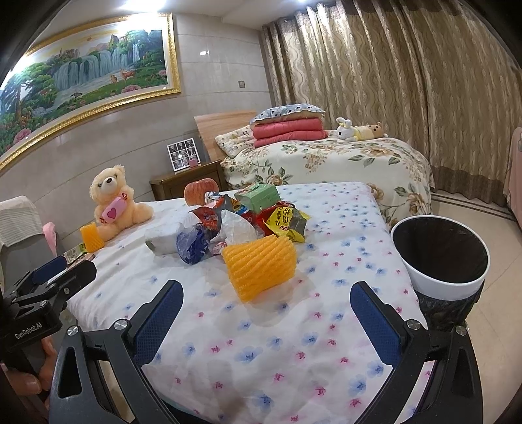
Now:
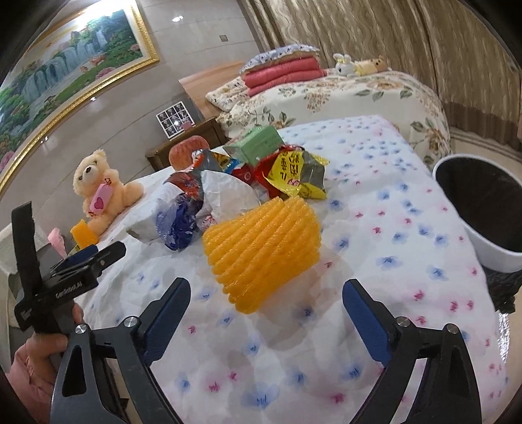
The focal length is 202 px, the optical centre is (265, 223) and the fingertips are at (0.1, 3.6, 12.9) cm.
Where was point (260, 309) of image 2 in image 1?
[253, 302]
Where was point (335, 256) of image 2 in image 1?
[305, 276]
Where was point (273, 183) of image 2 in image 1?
[269, 227]
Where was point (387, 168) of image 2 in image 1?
[353, 225]
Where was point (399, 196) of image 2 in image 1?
[357, 244]
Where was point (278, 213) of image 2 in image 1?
[272, 243]
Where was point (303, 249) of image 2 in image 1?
[284, 265]
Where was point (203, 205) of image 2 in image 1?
[218, 234]
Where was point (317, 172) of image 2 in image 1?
[301, 223]
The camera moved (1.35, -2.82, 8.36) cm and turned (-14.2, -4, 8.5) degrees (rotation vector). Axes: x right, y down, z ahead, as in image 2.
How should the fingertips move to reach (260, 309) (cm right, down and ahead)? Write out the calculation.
Same point in image 1: (253, 302)
Lens distortion: small
With the camera's turn undone = (253, 302) rotated by (14.2, 4, -8.5) degrees = (275, 248)
Shift in y = 248 − 309 = -61 px
Pixels from centre = 248 − 223 = 25 px
Depth = (focal length × move down − pixels from centre × move ahead) / shift = (202 × (-2.82) − 25 × 8.36) / (-61) = (-569.64 − 209) / (-61) = -778.64 / (-61) = 12.8 cm
Right of the camera ≈ -0.3 cm
Down from the camera ≈ 5.8 cm
Offset = (right, down, depth) − fingertips = (-0.3, 5.8, 12.8) − (0.1, 3.6, 12.9) = (-0.4, 2.2, -0.1) cm
Would the fingertips close on that exact spot? no
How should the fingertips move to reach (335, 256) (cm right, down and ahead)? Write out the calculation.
Same point in image 1: (305, 276)
Lens distortion: small
With the camera's turn undone = (305, 276) rotated by (14.2, 4, -8.5) degrees = (322, 218)
Shift in y = 218 − 256 = -38 px
Pixels from centre = 218 − 223 = -5 px
Depth = (focal length × move down − pixels from centre × move ahead) / shift = (202 × (-2.82) − (-5) × 8.36) / (-38) = (-569.64 − (-41.8)) / (-38) = -527.84 / (-38) = 13.9 cm
Right of the camera ≈ 5.1 cm
Down from the camera ≈ 2.3 cm
Offset = (right, down, depth) − fingertips = (5.1, 2.3, 13.9) − (0.1, 3.6, 12.9) = (5.0, -1.3, 1.0) cm
Would the fingertips close on that exact spot? maybe
